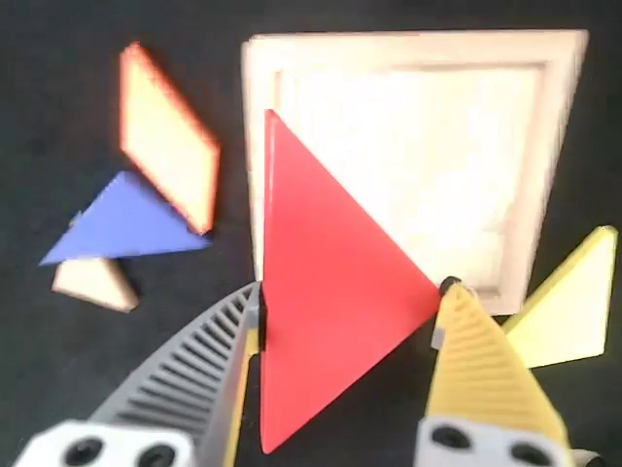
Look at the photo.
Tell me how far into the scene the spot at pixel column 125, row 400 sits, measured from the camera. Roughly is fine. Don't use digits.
eighty-three millimetres
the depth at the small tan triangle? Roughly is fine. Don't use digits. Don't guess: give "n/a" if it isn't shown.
one hundred ninety-eight millimetres
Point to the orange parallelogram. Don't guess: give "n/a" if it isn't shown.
column 164, row 147
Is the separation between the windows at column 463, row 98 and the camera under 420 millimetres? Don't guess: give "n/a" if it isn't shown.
n/a
